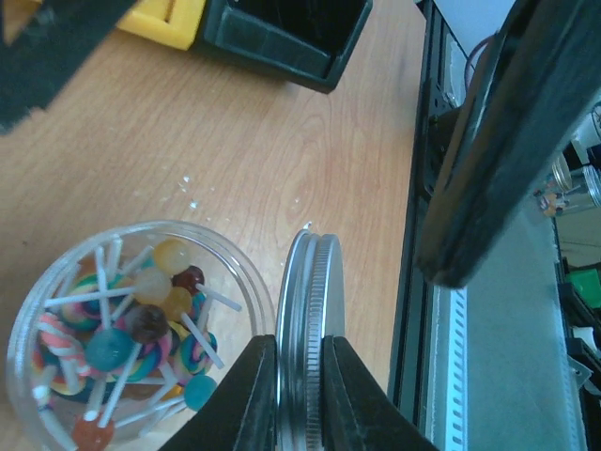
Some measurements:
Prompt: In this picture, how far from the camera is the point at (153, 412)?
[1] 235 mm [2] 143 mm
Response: [2] 143 mm

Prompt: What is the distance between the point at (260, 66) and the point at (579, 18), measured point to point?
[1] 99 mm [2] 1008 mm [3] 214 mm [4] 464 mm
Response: [3] 214 mm

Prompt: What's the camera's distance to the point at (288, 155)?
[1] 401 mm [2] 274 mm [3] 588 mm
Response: [2] 274 mm

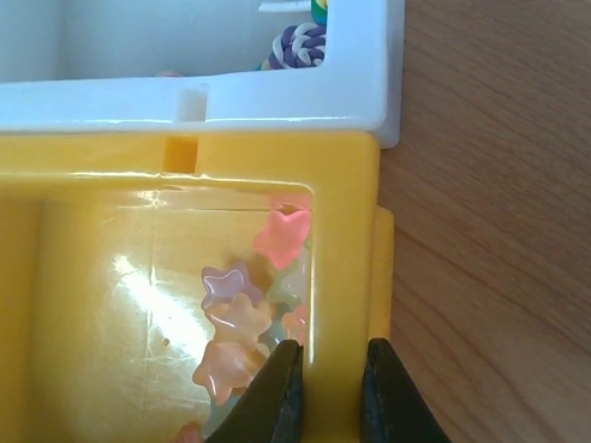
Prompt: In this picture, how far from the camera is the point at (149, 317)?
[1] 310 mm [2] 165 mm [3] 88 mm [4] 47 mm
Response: [2] 165 mm

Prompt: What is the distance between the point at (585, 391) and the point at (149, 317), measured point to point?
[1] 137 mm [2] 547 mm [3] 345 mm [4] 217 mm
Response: [1] 137 mm

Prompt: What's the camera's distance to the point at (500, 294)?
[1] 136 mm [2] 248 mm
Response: [1] 136 mm

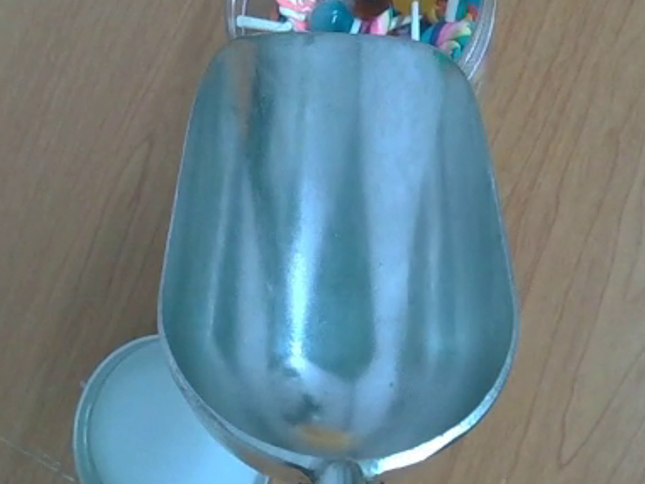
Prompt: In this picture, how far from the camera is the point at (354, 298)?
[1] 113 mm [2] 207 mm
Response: [1] 113 mm

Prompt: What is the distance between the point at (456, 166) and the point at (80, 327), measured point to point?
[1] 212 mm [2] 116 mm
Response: [1] 212 mm

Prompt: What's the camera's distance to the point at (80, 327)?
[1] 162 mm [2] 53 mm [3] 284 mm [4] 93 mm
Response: [3] 284 mm

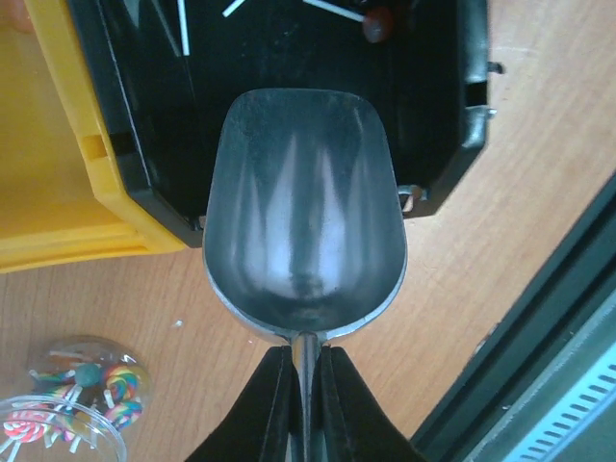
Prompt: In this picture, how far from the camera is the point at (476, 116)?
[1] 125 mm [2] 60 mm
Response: [1] 125 mm

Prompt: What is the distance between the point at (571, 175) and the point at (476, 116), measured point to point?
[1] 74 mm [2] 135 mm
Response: [2] 135 mm

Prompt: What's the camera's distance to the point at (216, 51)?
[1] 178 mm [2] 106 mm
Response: [1] 178 mm

